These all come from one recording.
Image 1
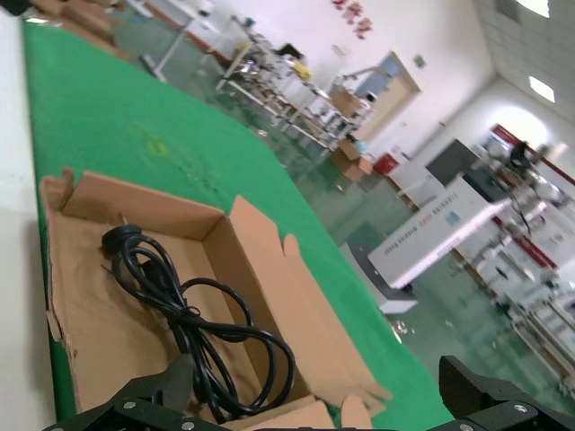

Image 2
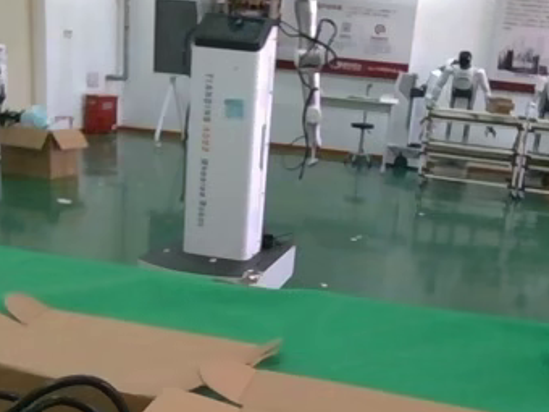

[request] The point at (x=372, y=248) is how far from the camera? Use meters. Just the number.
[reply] 3.96
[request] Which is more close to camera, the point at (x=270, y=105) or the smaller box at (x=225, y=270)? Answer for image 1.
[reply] smaller box at (x=225, y=270)
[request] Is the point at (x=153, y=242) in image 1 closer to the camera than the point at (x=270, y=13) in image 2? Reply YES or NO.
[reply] YES
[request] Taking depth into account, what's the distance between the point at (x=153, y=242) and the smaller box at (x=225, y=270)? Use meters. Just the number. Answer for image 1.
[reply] 0.10
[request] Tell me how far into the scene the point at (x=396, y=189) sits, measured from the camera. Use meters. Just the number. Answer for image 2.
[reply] 5.77
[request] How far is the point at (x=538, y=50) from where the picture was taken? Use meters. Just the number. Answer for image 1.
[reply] 5.18
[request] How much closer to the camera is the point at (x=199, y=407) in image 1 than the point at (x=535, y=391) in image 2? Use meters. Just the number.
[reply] 0.28
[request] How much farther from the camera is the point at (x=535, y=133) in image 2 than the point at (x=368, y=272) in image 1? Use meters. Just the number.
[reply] 3.62
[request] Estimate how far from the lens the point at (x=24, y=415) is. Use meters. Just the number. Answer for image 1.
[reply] 0.22
